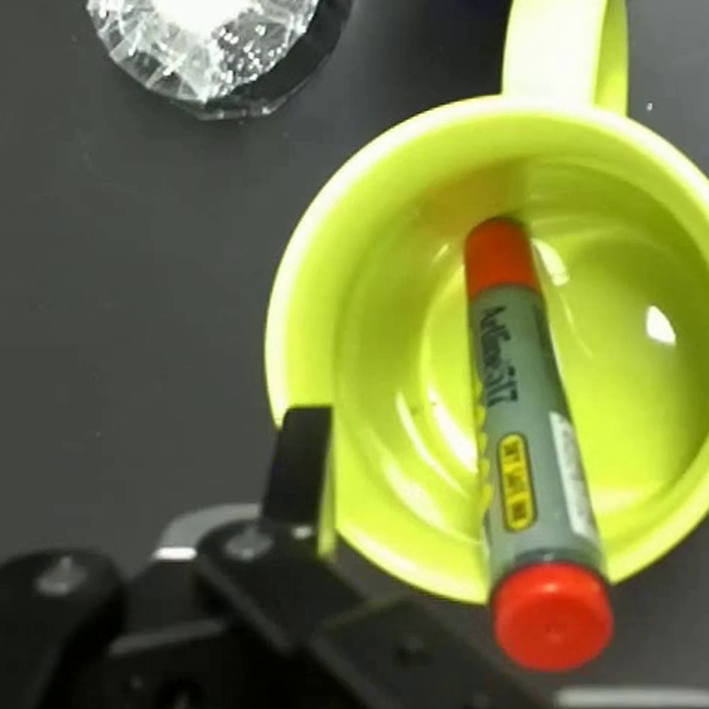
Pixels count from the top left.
Query: If one arm comes in from the left edge of the photo and another from the right, which arm is nearer to the yellow-green mug cup, right or left?
Result: right
Query: Which side edge of the frame is the yellow-green mug cup closest to: right or left?
Result: right
